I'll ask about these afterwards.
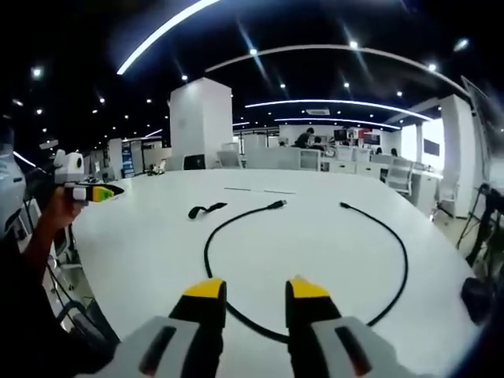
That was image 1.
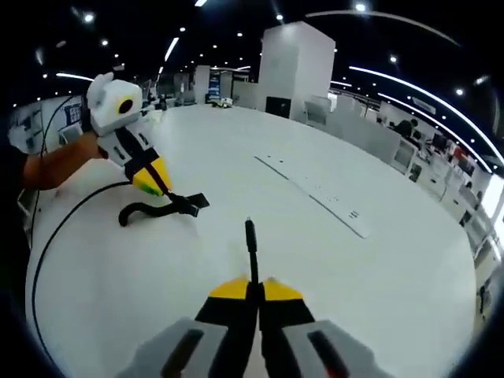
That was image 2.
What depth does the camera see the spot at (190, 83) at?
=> 4.77 m
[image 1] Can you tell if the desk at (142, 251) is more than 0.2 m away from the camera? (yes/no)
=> Yes
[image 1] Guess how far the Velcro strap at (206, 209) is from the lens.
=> 0.41 m
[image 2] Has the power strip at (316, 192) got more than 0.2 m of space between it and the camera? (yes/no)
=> Yes
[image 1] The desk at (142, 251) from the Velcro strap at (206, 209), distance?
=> 0.20 m
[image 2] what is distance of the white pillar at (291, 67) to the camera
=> 2.07 m
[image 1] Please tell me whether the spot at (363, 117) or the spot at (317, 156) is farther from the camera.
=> The spot at (363, 117)
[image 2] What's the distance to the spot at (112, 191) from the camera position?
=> 0.23 m
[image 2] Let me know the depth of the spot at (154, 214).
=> 0.20 m
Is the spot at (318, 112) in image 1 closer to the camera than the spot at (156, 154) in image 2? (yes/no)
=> No
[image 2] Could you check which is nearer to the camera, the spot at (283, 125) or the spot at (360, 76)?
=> The spot at (283, 125)
